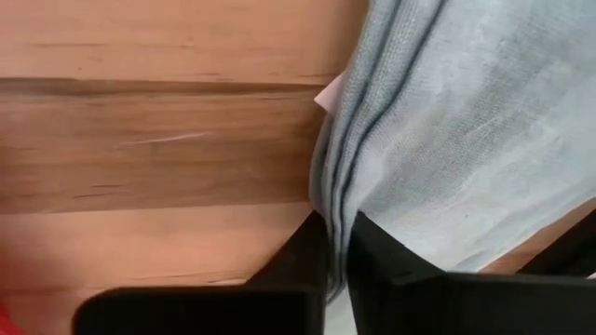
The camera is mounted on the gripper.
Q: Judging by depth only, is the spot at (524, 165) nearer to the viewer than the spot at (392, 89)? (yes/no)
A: No
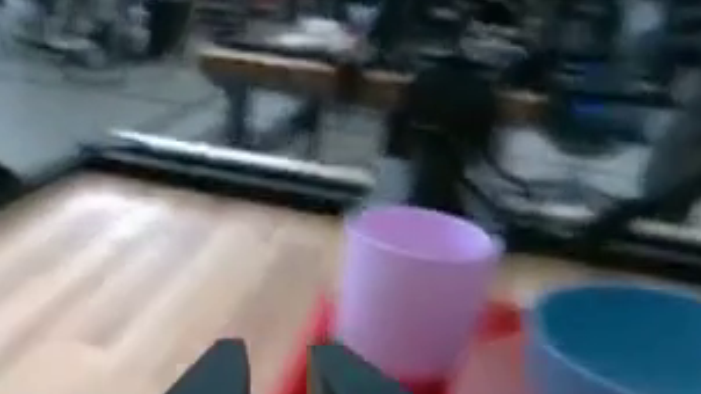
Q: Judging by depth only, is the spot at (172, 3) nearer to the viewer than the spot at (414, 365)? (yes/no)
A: No
